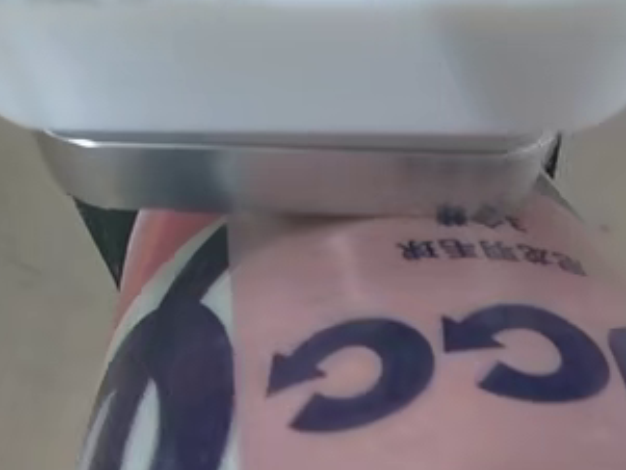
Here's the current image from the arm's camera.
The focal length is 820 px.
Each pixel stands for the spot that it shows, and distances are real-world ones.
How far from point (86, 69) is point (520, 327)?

approx 0.046 m

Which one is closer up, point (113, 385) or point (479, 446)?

Point (479, 446) is nearer.

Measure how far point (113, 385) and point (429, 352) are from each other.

About 0.039 m.

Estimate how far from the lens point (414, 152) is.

Around 0.083 m.

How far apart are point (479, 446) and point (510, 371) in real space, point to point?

Estimated: 0.010 m.

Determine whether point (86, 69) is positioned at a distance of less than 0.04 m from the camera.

Nope.

